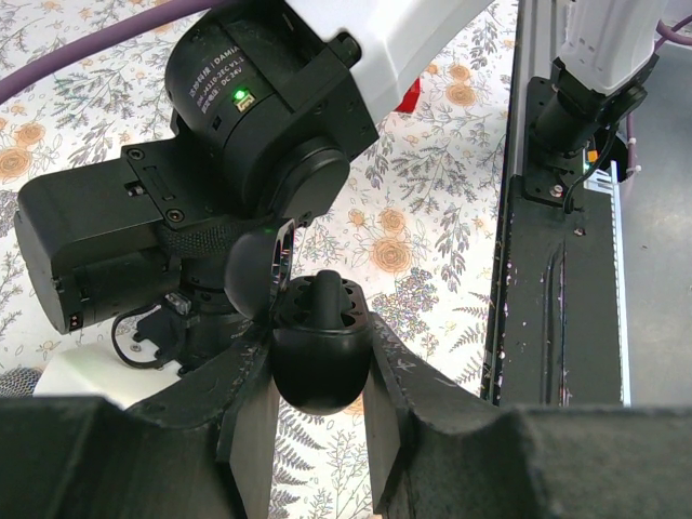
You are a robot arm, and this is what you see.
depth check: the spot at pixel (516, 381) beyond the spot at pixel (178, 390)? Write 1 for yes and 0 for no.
1

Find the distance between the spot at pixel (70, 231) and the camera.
around 17 cm

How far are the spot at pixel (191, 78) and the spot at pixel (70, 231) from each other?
around 8 cm

